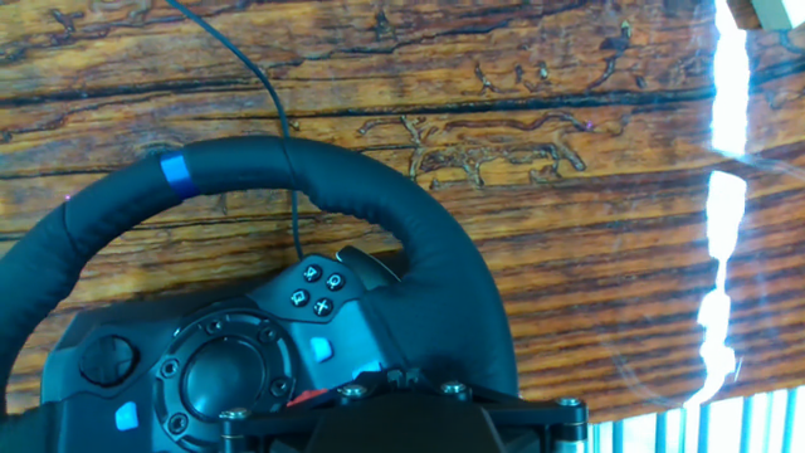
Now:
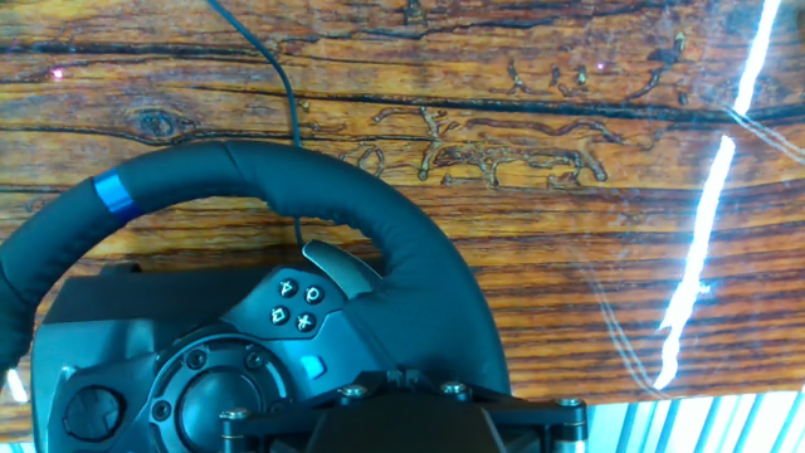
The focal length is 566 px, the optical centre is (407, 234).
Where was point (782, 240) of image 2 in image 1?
[770, 214]
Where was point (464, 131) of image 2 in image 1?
[444, 134]
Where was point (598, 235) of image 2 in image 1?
[588, 227]
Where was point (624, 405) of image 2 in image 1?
[652, 417]
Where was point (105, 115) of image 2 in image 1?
[113, 153]
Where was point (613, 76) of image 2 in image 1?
[571, 67]
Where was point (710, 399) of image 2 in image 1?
[740, 400]
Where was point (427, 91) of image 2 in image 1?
[404, 100]
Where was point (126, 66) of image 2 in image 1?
[132, 105]
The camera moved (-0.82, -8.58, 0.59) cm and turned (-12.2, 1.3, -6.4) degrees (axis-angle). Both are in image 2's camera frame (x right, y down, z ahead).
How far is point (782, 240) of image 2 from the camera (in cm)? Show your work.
In image 1: (770, 214)
Lens distortion: small
Corrected for the turn = (770, 214) rotated by (12.2, -1.3, 6.4) degrees = (767, 133)
Shift in y = 133 - 240 = -107 px
Pixels from centre = 133 - 234 = -101 px
Depth = (focal length · move down - pixels from centre · move ahead) / shift = (566 · (-8.58) - (-101) · 0.59) / (-107) = (-4856.28 - (-59.59)) / (-107) = -4796.69 / (-107) = 44.8 cm
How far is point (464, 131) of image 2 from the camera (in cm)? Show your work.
In image 1: (444, 134)
Lens distortion: small
Corrected for the turn = (444, 134) rotated by (12.2, -1.3, 6.4) degrees = (452, 8)
Shift in y = 8 - 131 = -123 px
Pixels from centre = 8 - 234 = -226 px
Depth = (focal length · move down - pixels from centre · move ahead) / shift = (566 · (-8.58) - (-226) · 0.59) / (-123) = (-4856.28 - (-133.34)) / (-123) = -4722.94 / (-123) = 38.4 cm
